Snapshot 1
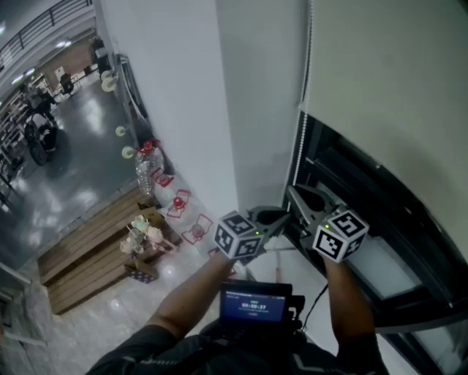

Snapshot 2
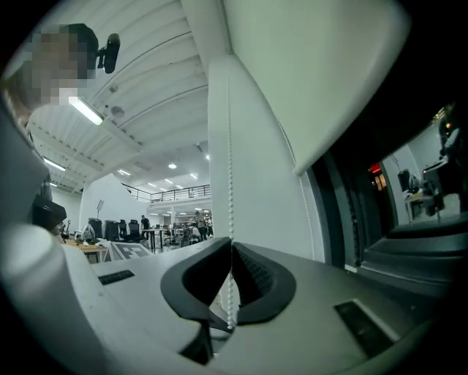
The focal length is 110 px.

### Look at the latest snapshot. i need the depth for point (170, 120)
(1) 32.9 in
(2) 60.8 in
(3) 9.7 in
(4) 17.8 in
2

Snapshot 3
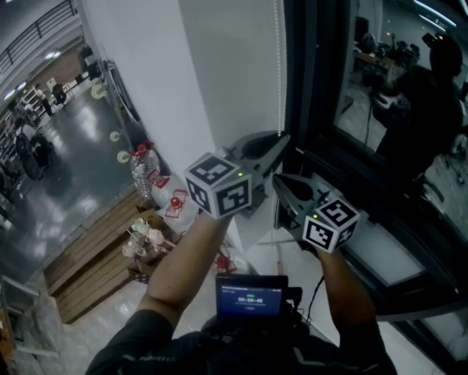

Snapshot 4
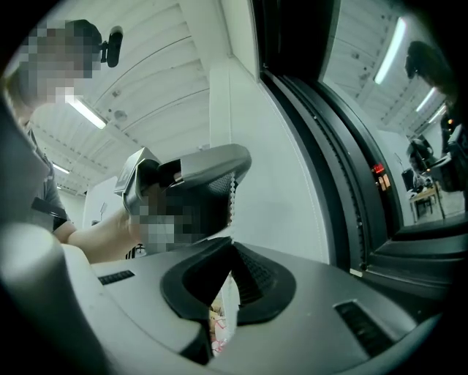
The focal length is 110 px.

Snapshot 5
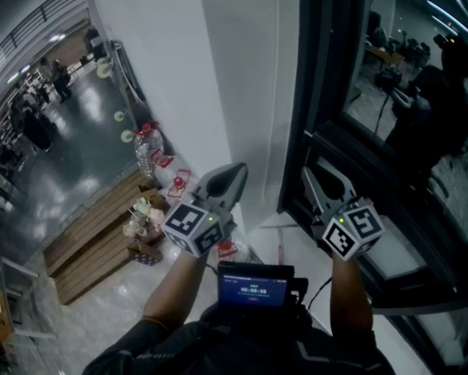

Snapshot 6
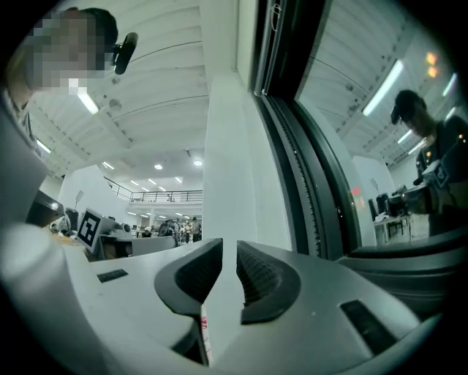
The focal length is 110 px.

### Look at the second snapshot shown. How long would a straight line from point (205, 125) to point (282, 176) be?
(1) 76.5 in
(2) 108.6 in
1

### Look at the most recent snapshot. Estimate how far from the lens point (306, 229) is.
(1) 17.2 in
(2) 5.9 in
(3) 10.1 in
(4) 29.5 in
3

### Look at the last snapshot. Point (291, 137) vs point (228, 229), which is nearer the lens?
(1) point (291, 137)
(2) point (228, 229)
2

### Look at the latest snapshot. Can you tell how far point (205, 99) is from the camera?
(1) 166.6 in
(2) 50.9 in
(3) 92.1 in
2

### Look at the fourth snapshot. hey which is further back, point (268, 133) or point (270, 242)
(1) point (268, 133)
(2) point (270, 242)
1

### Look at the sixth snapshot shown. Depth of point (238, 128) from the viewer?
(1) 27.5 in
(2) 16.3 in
2

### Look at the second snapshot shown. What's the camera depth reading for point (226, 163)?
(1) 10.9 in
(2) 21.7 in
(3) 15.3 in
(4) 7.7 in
1

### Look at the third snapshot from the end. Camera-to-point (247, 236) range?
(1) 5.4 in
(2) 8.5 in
2

